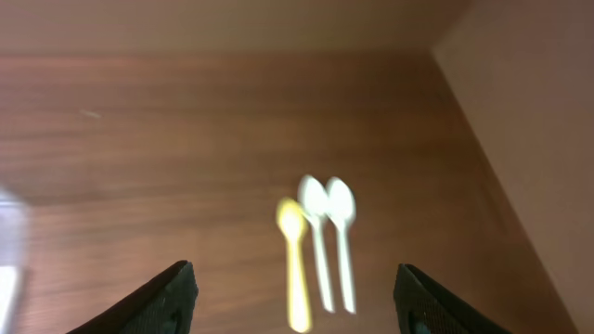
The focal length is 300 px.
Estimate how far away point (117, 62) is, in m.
0.444
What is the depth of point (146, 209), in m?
0.364
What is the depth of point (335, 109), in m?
0.492
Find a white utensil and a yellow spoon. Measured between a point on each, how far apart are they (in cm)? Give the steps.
White utensil: at (341, 200), depth ≈ 40.7 cm
Yellow spoon: at (291, 223), depth ≈ 39.2 cm
Difference across the image ≈ 7.2 cm
Depth difference = 40.7 - 39.2 = 1.5 cm
Straight-line distance = sqrt(difference across the image^2 + depth difference^2) = sqrt(7.2^2 + 1.5^2) = 7.4 cm
